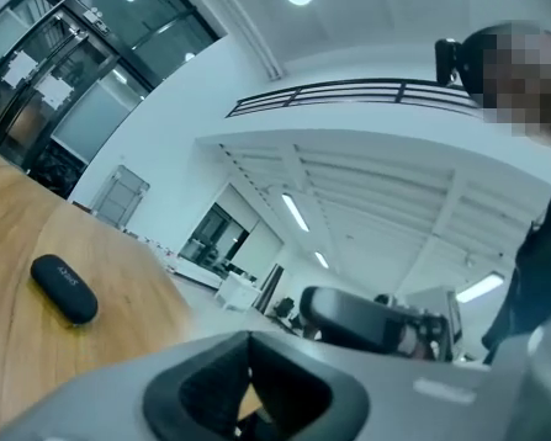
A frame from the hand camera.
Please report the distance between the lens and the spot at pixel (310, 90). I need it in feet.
7.8 feet

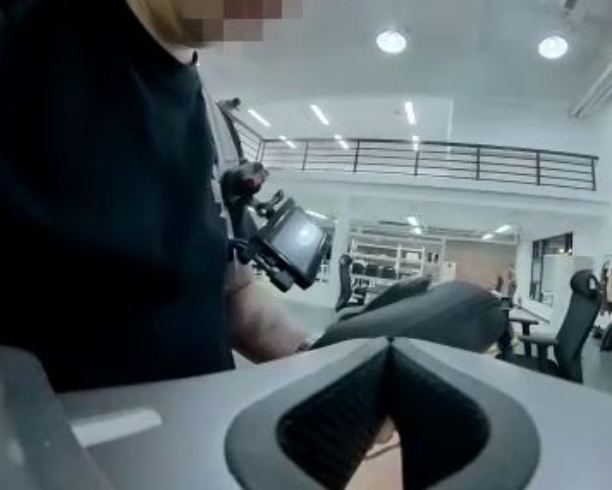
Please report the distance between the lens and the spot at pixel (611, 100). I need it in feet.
6.2 feet

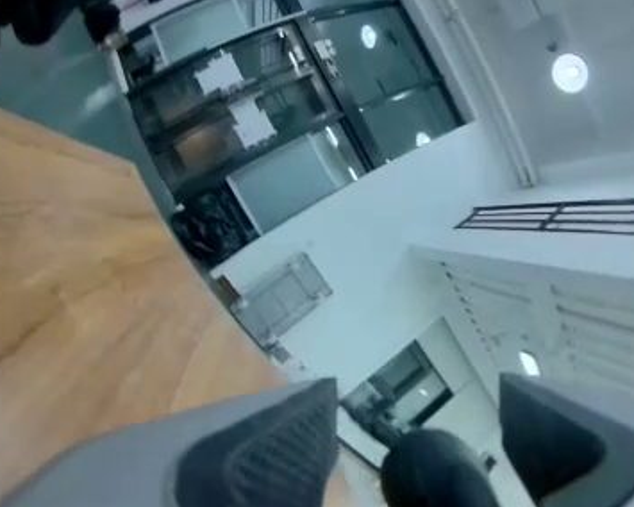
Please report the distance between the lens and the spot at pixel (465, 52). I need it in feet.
9.5 feet

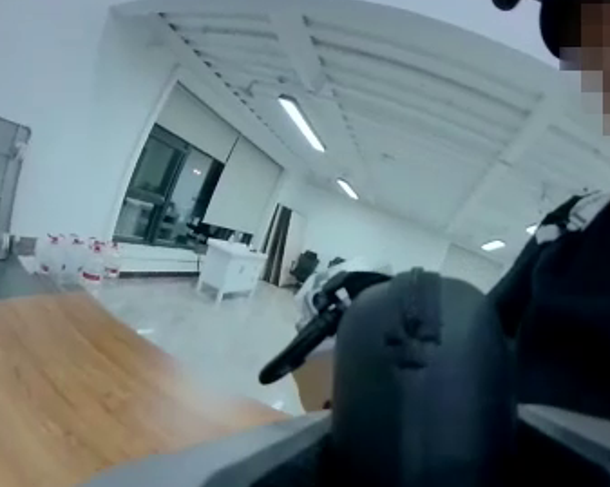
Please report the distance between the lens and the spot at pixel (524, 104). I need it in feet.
4.4 feet

